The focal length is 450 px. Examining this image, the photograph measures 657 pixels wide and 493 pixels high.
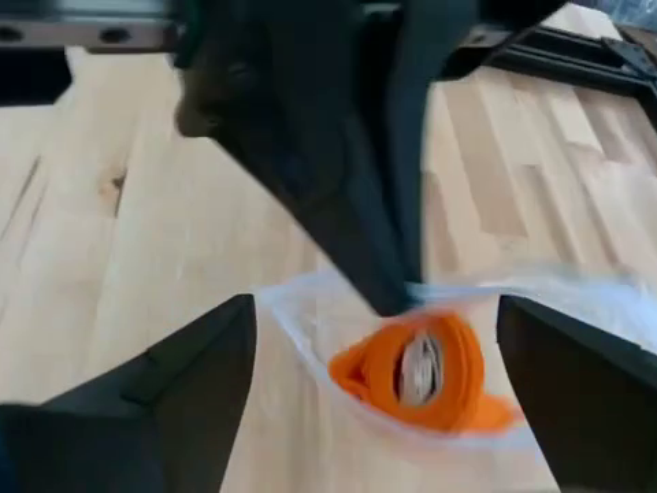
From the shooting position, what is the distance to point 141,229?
0.901 feet

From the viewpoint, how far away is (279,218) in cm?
30.4

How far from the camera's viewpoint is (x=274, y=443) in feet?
0.763

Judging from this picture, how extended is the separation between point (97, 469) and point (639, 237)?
18.09 inches

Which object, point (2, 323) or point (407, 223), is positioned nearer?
point (407, 223)

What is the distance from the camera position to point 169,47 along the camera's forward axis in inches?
4.61

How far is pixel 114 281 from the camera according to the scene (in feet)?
0.834

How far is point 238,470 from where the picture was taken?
22.2cm

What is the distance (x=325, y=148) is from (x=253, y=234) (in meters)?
0.193

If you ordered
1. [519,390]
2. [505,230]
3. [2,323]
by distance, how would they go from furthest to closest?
1. [505,230]
2. [2,323]
3. [519,390]

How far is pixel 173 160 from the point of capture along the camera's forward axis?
307mm

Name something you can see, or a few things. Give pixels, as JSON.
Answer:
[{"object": "roll", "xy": [420, 369]}]

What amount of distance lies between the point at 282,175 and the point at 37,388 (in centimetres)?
18.6

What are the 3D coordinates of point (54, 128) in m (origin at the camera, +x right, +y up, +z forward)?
(-0.183, 0.079, 0.296)

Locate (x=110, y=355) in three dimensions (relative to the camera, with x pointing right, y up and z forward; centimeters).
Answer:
(-11.5, -5.7, 23.4)

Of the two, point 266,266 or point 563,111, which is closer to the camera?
point 266,266

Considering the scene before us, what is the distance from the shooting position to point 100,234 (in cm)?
26.7

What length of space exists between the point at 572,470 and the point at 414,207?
6.2 cm
